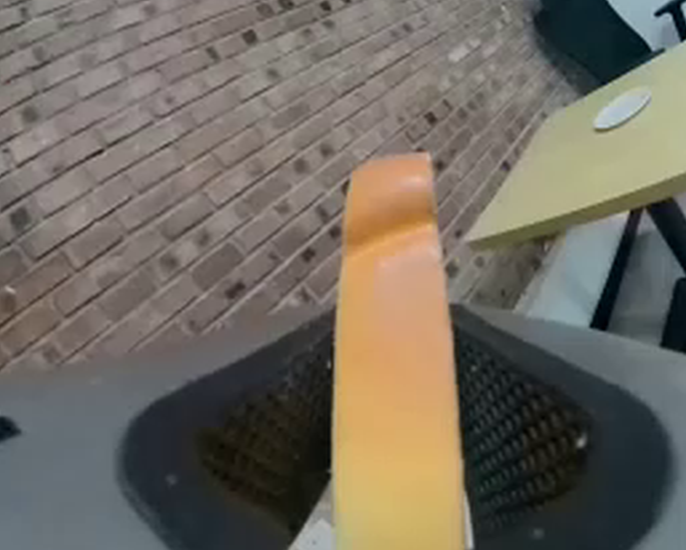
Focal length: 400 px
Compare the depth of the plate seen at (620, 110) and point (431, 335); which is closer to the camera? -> Looks like point (431, 335).
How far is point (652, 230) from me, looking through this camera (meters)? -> That's 1.477 m.
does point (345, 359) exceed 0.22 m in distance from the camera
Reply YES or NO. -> NO.
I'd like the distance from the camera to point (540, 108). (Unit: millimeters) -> Depth: 1415 mm.
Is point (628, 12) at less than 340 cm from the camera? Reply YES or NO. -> YES.
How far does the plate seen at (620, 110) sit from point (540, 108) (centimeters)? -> It's about 75.7 cm.
